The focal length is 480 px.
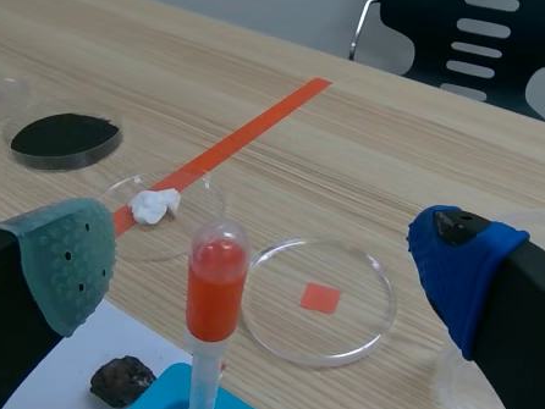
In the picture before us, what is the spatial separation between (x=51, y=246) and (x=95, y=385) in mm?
152

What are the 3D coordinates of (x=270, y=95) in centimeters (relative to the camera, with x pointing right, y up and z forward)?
(-0.1, 10.6, 46.8)

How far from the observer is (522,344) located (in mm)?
83

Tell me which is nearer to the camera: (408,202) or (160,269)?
(160,269)

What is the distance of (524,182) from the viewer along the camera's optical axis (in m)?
0.375

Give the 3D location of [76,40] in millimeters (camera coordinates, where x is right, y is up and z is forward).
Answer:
(-219, 184, 551)

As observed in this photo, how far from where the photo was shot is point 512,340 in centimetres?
8.6

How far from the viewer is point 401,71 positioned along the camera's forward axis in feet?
3.928

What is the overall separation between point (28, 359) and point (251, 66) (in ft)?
1.498

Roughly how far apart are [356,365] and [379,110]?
0.276 m

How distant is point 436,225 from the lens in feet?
0.348

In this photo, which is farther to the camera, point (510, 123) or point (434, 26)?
point (434, 26)

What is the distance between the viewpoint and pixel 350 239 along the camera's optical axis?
321 mm

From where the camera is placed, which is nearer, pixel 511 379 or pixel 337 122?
pixel 511 379

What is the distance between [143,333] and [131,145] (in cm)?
18.5

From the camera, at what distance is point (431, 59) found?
1086mm

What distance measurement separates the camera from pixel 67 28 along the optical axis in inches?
22.75
